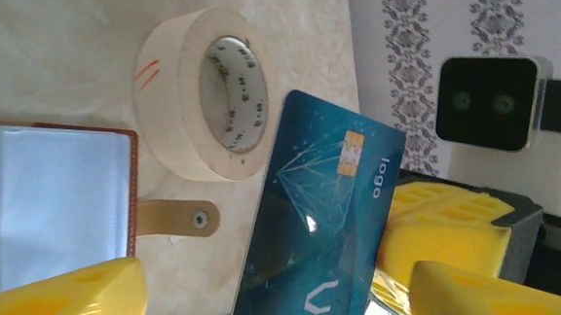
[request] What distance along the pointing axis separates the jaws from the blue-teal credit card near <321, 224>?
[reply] 0.5 centimeters
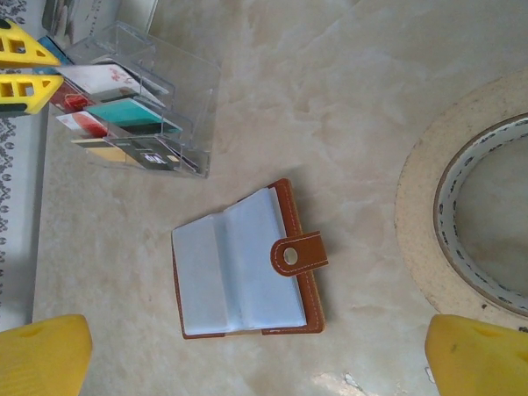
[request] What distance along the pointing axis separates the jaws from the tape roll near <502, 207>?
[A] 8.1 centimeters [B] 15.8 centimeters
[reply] [A]
